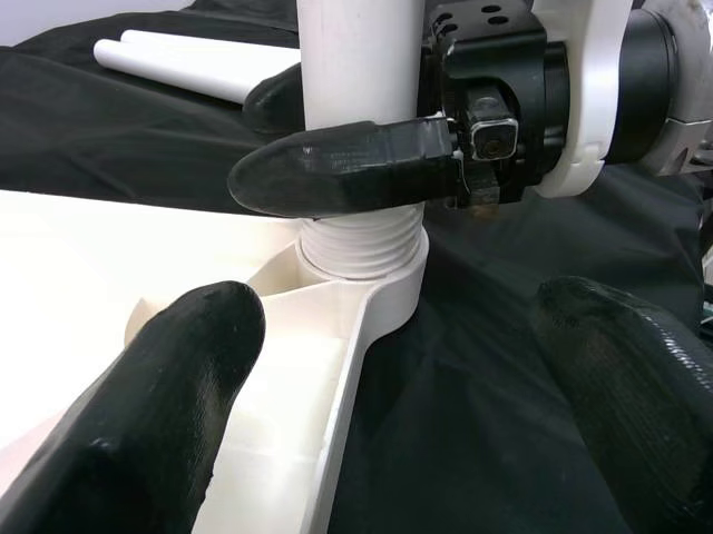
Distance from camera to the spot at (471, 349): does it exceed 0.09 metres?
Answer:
yes
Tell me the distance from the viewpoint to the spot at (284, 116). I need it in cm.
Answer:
18.1 centimetres
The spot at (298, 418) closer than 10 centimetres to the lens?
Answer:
no
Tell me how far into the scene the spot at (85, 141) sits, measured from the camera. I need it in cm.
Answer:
29.3 centimetres
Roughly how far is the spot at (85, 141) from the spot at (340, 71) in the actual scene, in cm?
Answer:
24.2 centimetres
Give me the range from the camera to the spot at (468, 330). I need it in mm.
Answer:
197 millimetres
